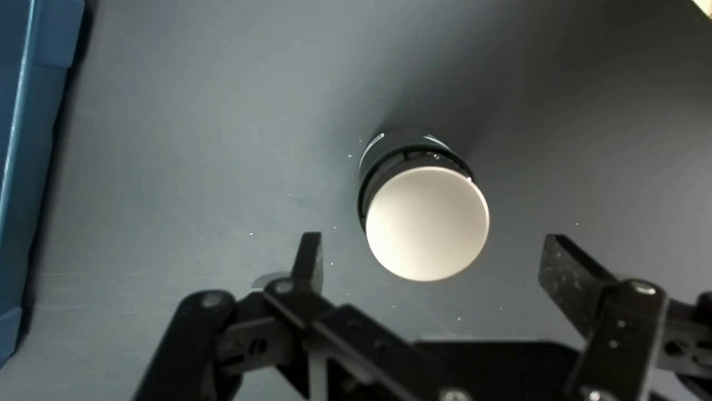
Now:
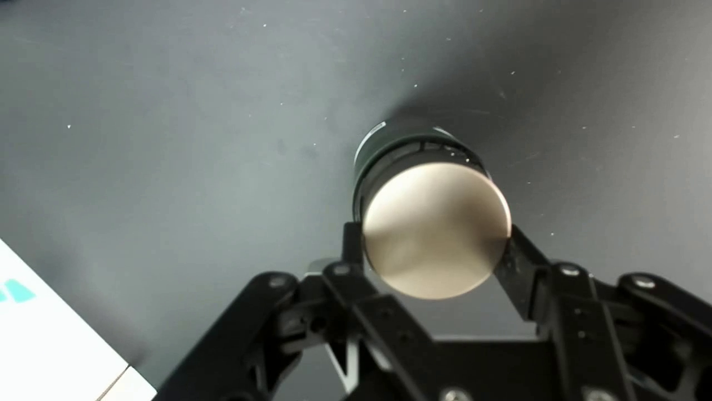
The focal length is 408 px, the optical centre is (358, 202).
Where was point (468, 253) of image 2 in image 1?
moved
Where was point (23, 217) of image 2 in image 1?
out of view
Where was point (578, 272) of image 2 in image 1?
on the gripper
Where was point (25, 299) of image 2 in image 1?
out of view
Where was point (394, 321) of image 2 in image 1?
on the gripper
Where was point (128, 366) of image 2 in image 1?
out of view
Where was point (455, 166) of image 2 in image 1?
moved
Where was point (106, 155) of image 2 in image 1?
out of view
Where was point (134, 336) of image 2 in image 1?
out of view
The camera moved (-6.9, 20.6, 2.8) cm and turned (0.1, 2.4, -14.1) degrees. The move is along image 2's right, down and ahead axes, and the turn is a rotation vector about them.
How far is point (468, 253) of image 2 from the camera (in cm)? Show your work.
Match in image 1: it moved, so can't triangulate
Depth ≈ 15.3 cm
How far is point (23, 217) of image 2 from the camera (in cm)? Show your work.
Match in image 1: out of view, so can't triangulate
Depth ≈ 35.6 cm
